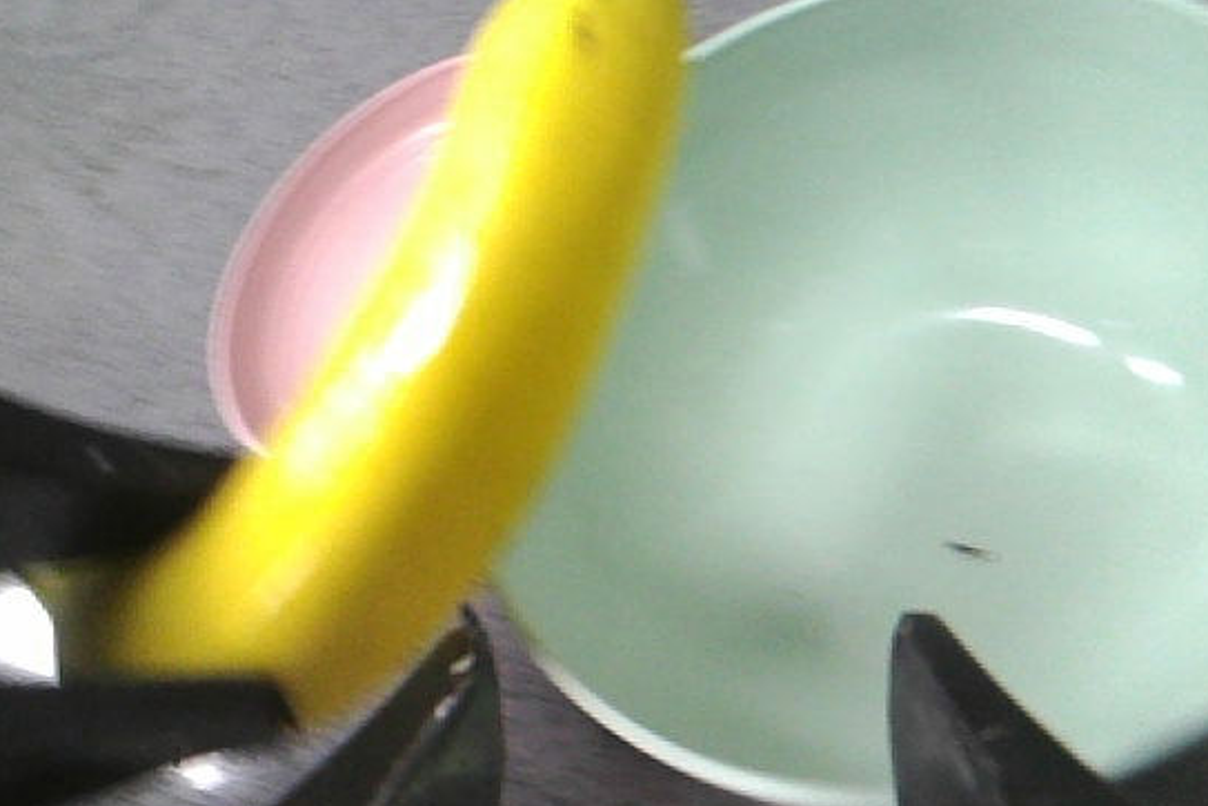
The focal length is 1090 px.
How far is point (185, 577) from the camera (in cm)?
17.9
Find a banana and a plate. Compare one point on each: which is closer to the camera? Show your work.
Banana: pixel (446, 339), depth ≈ 16.8 cm
Plate: pixel (312, 270), depth ≈ 45.4 cm
Comparison: 16.8 < 45.4
Answer: banana
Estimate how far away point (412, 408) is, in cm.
16.8
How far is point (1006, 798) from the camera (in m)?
0.078
